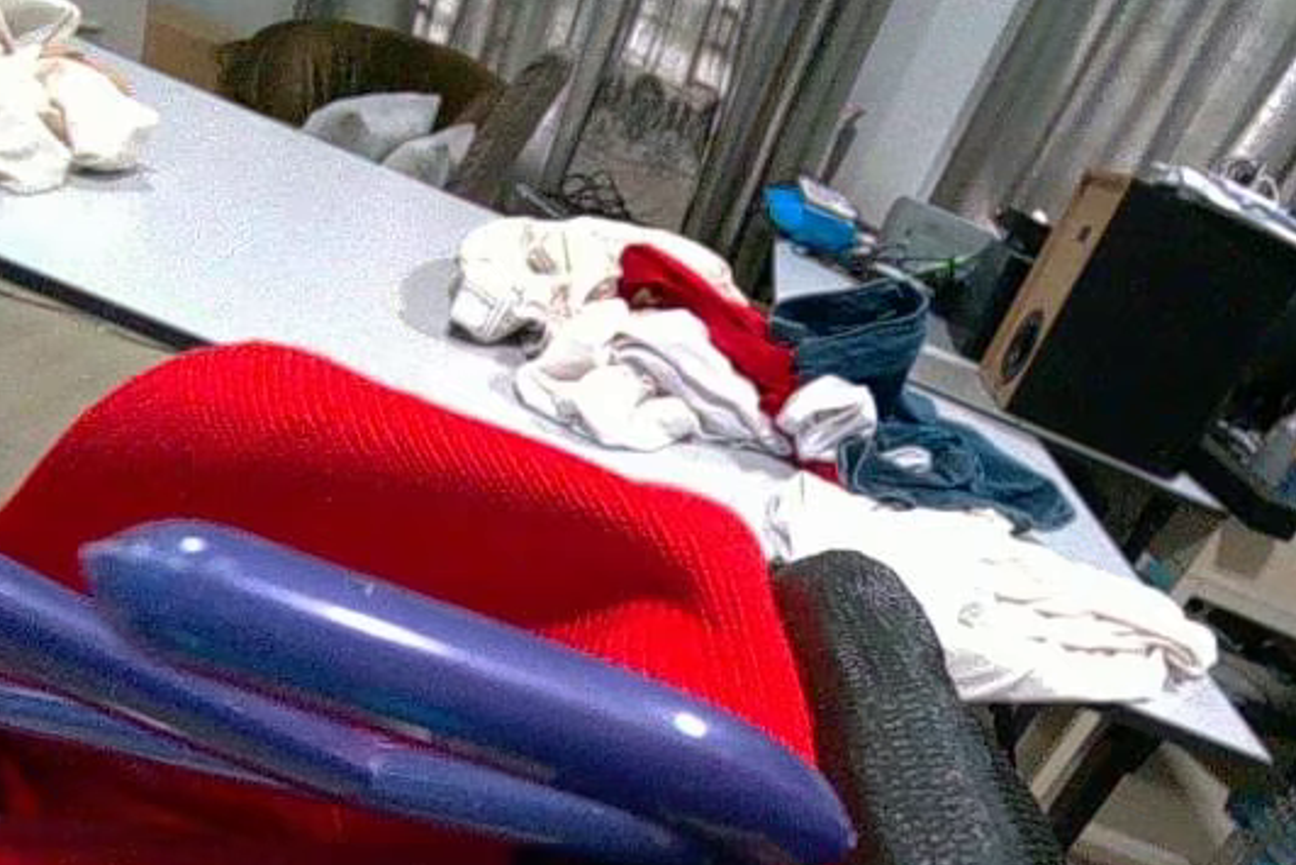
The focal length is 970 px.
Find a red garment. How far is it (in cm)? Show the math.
Pixel: (658, 281)
Edges: (623, 251), (792, 386)
Span in the image = √((792 − 623)² + (386 − 251)²) = 216 px
Actual span ≈ 19.0 cm
Distance = focal length × actual span ÷ span in the image = 970 × 19.0 ÷ 216 = 85.3 cm
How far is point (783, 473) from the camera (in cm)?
84.1
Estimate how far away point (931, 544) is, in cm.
73.4
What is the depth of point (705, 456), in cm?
81.4
